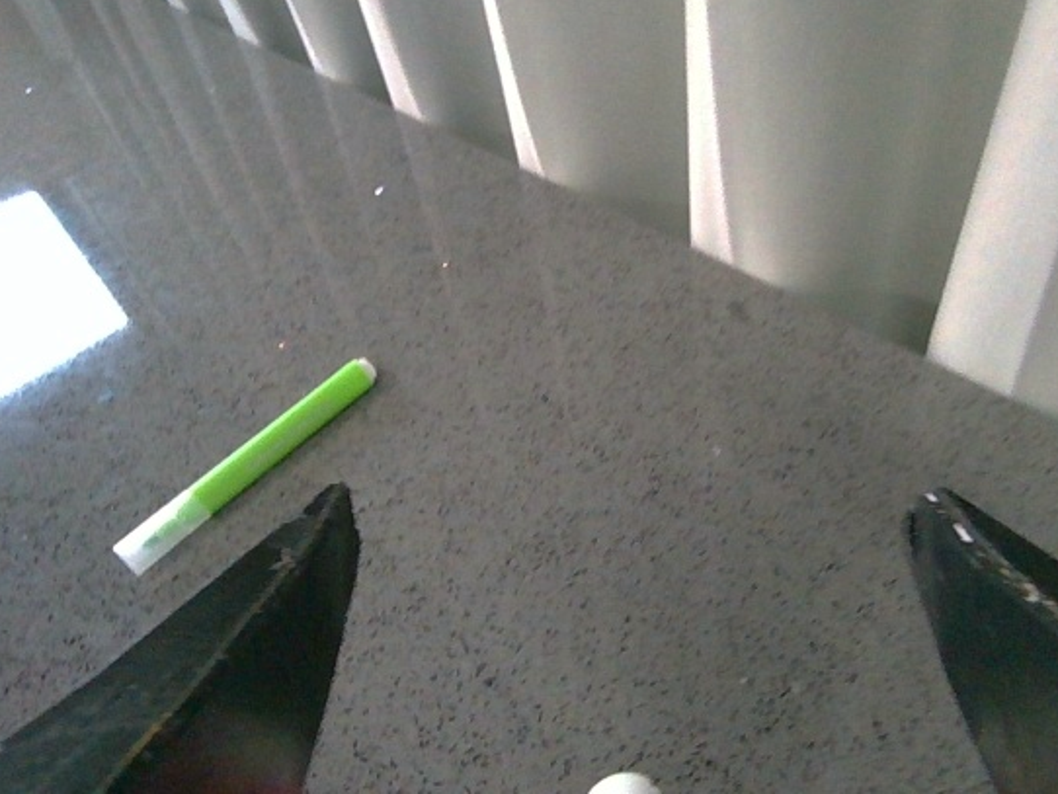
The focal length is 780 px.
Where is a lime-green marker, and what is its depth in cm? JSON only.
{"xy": [198, 502], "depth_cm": 33.3}
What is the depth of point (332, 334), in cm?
41.5
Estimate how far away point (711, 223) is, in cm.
40.3
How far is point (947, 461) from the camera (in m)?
0.301
